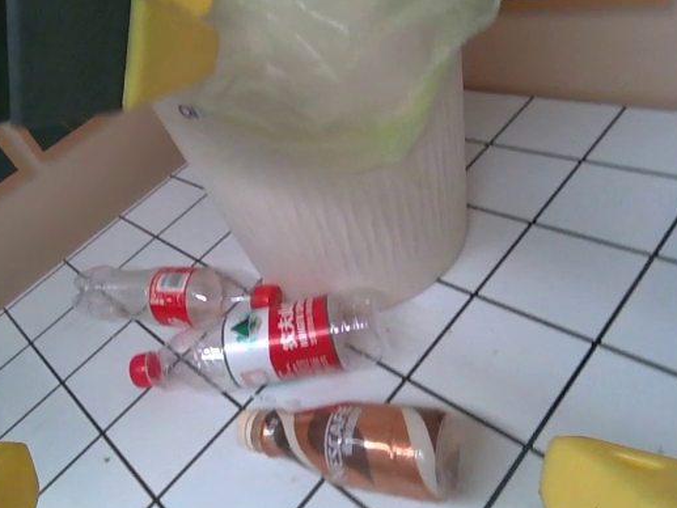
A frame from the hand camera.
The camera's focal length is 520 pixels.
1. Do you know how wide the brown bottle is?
0.055 m
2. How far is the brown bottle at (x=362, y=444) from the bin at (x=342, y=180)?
0.174 m
